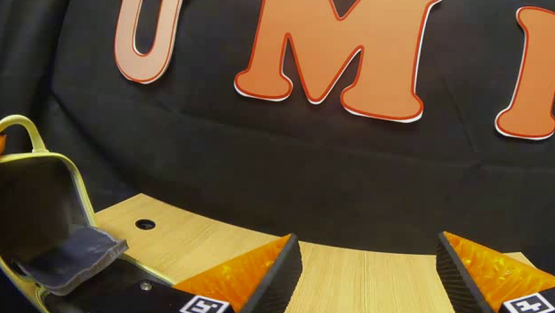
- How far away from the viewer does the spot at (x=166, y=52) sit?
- 59.4 cm, roughly.
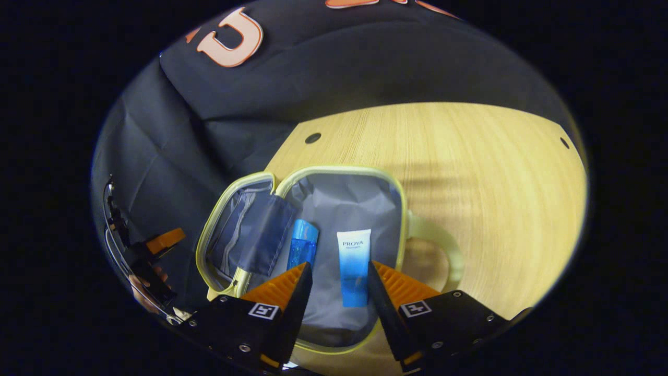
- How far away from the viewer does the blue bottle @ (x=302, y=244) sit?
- 22.4 cm, roughly.
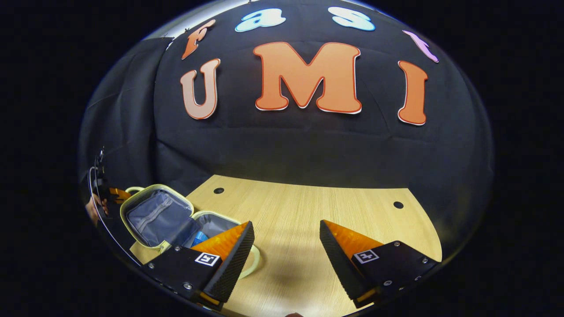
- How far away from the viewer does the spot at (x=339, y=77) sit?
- 35.2 cm, roughly.
